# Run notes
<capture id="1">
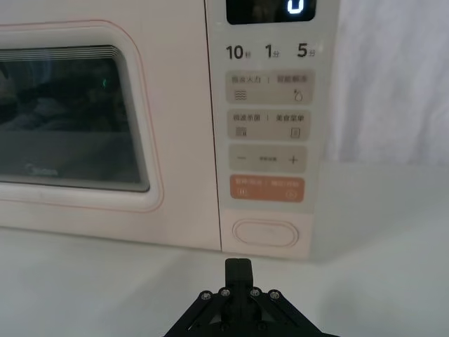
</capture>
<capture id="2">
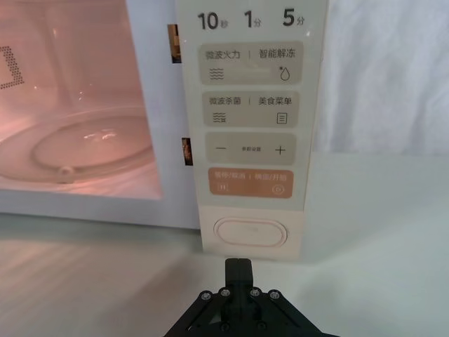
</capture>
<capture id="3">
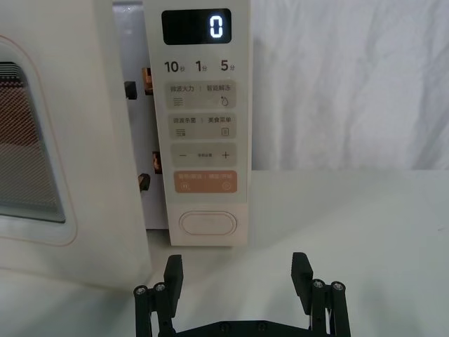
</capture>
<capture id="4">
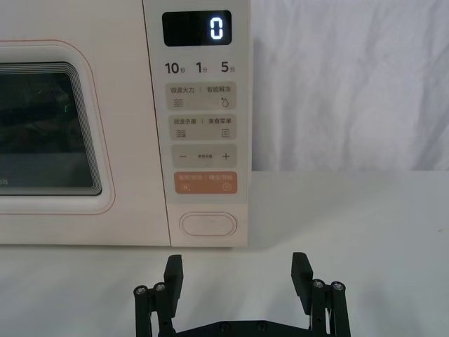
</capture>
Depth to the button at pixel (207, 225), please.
~10.9 inches
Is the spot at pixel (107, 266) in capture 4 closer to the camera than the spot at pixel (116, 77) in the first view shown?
No
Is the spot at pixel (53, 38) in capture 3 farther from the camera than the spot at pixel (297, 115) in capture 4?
No
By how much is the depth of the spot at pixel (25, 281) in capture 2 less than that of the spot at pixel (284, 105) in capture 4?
12.1 inches
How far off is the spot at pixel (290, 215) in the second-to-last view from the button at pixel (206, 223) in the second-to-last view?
~5.3 inches
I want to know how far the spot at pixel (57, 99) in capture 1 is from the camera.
~8.8 inches
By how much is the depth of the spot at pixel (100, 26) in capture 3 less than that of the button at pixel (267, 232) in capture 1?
4.3 inches
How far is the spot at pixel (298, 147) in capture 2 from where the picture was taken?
~6.9 inches
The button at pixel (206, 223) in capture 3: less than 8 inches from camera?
No
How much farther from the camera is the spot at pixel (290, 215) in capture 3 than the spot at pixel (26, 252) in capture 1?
2.9 inches
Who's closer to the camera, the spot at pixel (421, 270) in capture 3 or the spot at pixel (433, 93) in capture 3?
The spot at pixel (421, 270) in capture 3
